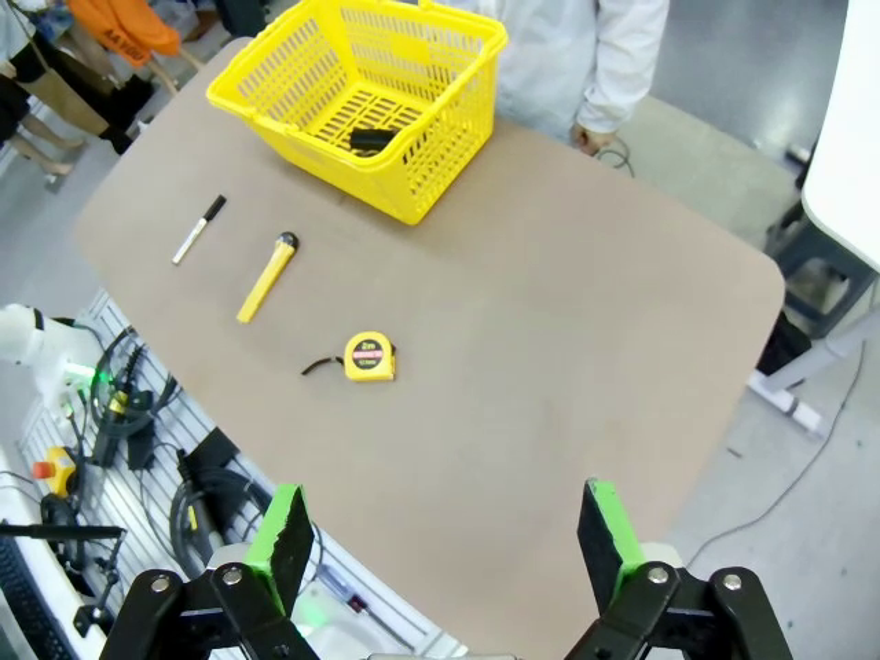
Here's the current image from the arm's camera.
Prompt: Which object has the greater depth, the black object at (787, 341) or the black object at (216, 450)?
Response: The black object at (787, 341)

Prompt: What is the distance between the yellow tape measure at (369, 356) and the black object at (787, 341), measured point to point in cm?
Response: 132.1cm

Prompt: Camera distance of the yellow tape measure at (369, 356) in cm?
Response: 58.9cm

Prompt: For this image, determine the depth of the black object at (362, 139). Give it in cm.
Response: 65.5cm

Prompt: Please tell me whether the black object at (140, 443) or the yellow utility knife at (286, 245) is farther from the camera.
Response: The black object

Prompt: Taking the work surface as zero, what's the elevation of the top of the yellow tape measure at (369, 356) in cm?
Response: 2.2cm

